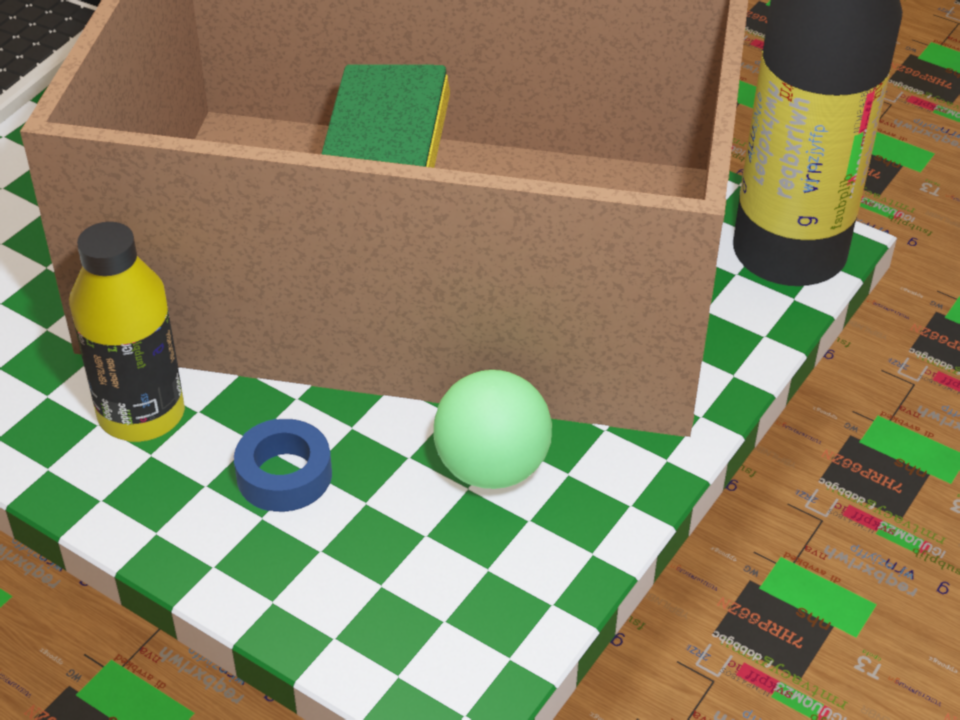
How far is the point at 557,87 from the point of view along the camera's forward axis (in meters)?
1.094

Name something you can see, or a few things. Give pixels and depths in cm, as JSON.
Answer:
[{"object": "sponge", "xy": [389, 114], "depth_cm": 101.7}, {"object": "ball", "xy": [492, 429], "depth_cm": 87.3}]

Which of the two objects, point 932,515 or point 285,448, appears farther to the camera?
point 932,515

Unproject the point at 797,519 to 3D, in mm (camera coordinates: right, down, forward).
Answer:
(360, 181, 1827)

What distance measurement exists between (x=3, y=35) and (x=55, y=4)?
0.053m

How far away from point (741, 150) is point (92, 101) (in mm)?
1495

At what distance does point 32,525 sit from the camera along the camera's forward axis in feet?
2.953

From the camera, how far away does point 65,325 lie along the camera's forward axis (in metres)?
1.011

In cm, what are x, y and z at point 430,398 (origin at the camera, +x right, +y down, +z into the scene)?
(-3.0, 2.3, 96.5)

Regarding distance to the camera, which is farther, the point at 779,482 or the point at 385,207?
the point at 779,482

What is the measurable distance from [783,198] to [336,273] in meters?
0.287

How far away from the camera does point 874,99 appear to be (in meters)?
0.949

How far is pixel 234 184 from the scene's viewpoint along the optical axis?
2.862ft

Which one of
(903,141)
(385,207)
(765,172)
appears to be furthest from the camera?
(903,141)

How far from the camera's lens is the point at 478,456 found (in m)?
0.877

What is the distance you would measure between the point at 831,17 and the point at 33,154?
449 mm

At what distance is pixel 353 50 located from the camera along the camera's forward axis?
1.103 meters

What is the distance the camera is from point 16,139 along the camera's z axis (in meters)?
1.144
